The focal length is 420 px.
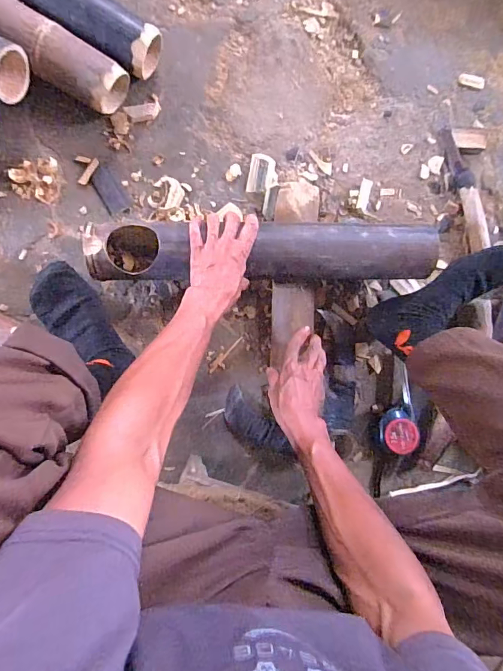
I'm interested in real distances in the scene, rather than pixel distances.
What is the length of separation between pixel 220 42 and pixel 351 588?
0.758m

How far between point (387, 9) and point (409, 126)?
7.57 inches

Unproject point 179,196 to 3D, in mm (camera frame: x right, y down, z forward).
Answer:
(-113, -218, 661)

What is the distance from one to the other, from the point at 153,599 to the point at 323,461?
23.1cm

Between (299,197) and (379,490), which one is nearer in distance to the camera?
(299,197)

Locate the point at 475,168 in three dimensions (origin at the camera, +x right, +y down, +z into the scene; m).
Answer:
(0.384, -0.287, 0.725)

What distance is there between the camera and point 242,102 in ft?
2.199

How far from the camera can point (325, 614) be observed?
0.342m

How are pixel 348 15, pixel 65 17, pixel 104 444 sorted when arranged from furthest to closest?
pixel 348 15
pixel 65 17
pixel 104 444

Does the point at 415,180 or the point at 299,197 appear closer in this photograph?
the point at 299,197

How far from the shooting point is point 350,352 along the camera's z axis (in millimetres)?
699

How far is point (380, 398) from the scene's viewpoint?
720mm

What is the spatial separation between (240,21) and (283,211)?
31.0 cm

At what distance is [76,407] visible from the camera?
393mm

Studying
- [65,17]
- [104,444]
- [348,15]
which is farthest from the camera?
[348,15]

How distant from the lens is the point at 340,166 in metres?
0.696

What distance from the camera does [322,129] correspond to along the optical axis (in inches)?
27.23

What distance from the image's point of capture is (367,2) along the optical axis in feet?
2.266

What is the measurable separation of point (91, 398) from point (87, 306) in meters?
0.202

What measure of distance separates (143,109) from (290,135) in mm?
232

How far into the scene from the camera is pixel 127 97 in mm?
643

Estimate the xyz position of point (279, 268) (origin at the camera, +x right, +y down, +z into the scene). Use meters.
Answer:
(0.039, -0.094, 0.596)
